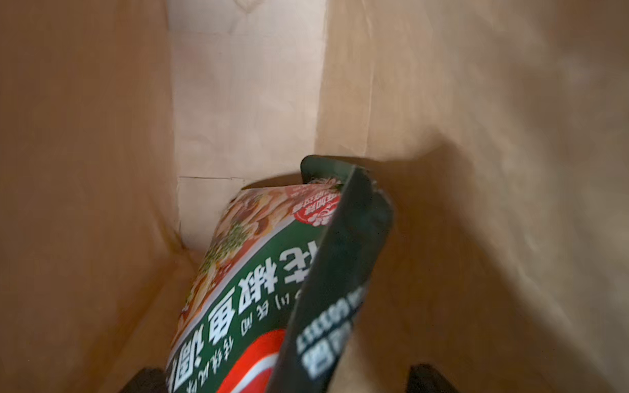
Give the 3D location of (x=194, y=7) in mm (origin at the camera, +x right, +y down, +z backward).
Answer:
(-80, -116, -217)

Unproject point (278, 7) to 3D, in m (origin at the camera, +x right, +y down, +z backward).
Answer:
(-0.025, -0.117, -0.223)

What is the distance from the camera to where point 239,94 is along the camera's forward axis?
0.24 metres

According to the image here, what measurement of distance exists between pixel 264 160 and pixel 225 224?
0.06 metres

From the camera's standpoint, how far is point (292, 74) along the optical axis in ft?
0.78

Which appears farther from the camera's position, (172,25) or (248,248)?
(172,25)

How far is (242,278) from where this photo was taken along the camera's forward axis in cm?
14.2

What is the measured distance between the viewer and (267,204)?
17.9cm

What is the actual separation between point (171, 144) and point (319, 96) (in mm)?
111

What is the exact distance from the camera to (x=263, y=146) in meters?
0.25

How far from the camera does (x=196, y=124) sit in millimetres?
244

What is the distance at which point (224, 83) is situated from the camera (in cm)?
23.7

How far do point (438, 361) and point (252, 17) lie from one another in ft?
0.70

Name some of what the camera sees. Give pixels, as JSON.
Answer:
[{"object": "green condiment packet", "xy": [272, 308]}]

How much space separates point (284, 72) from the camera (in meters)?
0.24

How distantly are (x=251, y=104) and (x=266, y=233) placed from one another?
0.12m
